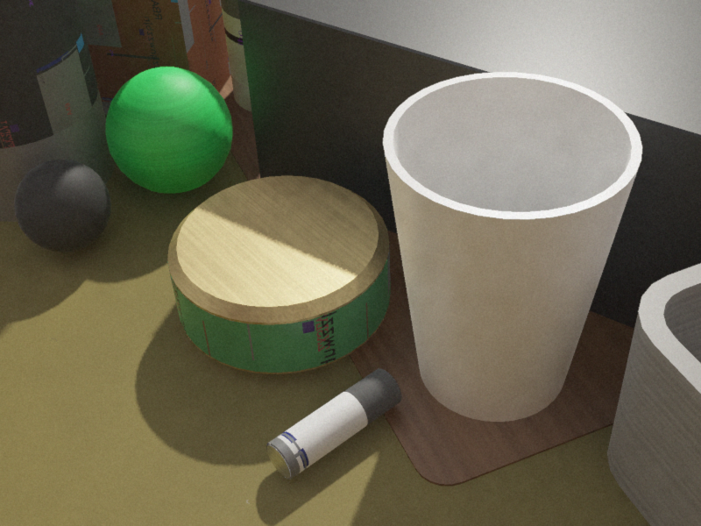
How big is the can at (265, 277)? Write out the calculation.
Physical size ≈ 8.1 cm
Edges: (174, 291), (389, 258)
Size in the image = √((389 - 174)² + (291 - 258)²) = 218 px
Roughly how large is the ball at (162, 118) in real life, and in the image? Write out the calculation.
Physical size ≈ 5.5 cm
Edges: (140, 73), (197, 186)
Size in the image = √((197 - 140)² + (186 - 73)²) = 127 px
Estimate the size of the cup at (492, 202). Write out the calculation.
Physical size ≈ 11.7 cm
Edges: (428, 389), (537, 74)
Size in the image = √((537 - 428)² + (389 - 74)²) = 333 px
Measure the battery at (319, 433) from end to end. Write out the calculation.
Physical size ≈ 5.1 cm
Edges: (273, 465), (395, 382)
Size in the image = √((395 - 273)² + (465 - 382)²) = 148 px
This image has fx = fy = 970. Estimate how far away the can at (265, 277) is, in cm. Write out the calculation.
Depth = focal length × physical size / size in the image = 970 × 8.1 / 218 = 36.0 cm
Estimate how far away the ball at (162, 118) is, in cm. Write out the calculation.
Depth = focal length × physical size / size in the image = 970 × 5.5 / 127 = 42.0 cm
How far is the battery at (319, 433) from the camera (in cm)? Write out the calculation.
Depth = focal length × physical size / size in the image = 970 × 5.1 / 148 = 33.4 cm
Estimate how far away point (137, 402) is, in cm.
35.7
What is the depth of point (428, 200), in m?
0.28
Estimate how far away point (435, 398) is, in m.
0.35
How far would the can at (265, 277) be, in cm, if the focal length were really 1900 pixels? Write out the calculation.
Depth = focal length × physical size / size in the image = 1900 × 8.1 / 218 = 70.6 cm
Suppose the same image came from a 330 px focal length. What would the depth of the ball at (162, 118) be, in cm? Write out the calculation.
Depth = focal length × physical size / size in the image = 330 × 5.5 / 127 = 14.3 cm
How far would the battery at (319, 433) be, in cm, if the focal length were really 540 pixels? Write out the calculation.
Depth = focal length × physical size / size in the image = 540 × 5.1 / 148 = 18.6 cm
